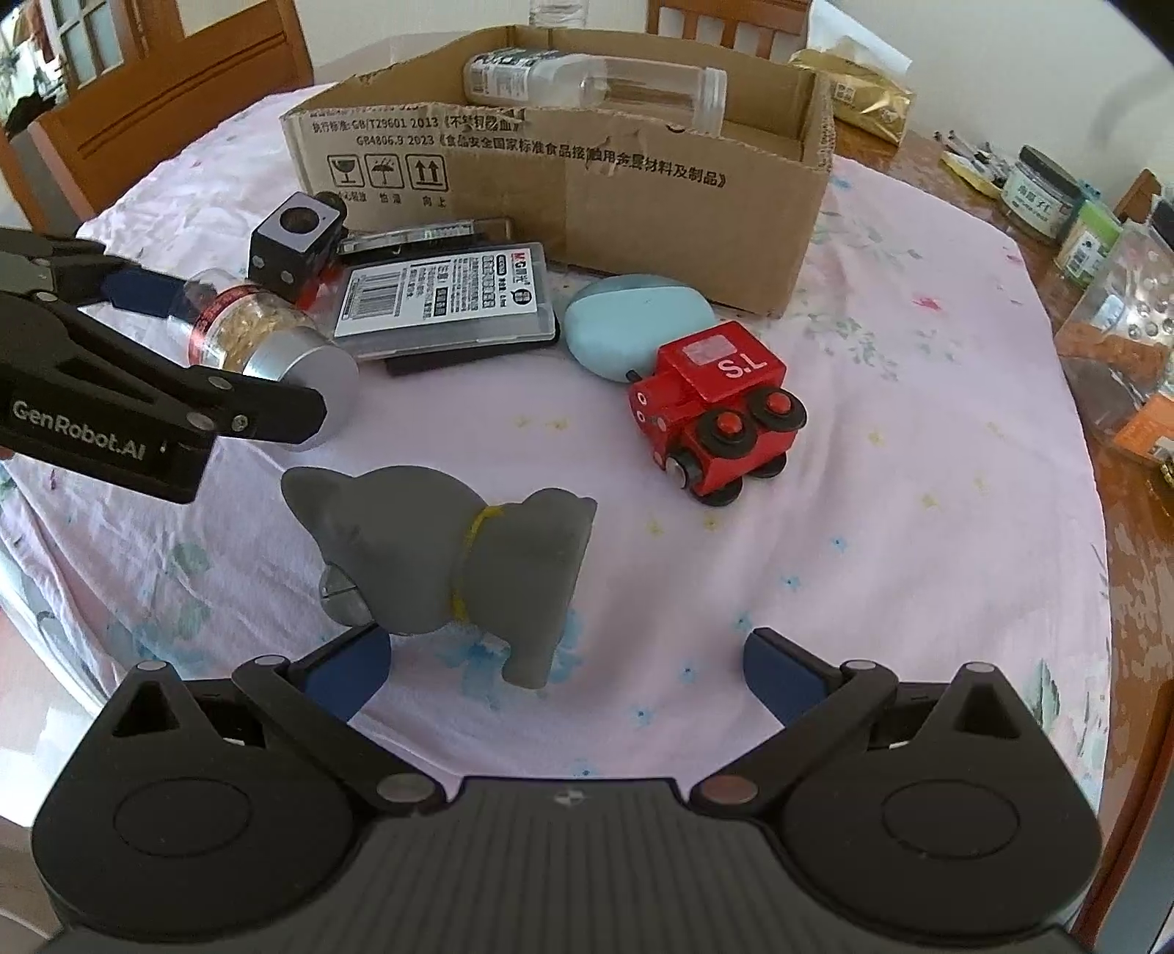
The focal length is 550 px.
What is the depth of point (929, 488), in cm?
17.7
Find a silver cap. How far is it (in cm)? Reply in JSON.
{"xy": [295, 356], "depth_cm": 15.0}
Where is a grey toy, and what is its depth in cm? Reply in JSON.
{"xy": [417, 555], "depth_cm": 11.6}
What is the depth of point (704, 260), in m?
0.196
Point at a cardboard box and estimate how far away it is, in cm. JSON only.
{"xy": [613, 190], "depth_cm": 18.3}
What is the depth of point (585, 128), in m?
0.164
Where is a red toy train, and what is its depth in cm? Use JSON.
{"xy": [715, 412], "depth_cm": 15.8}
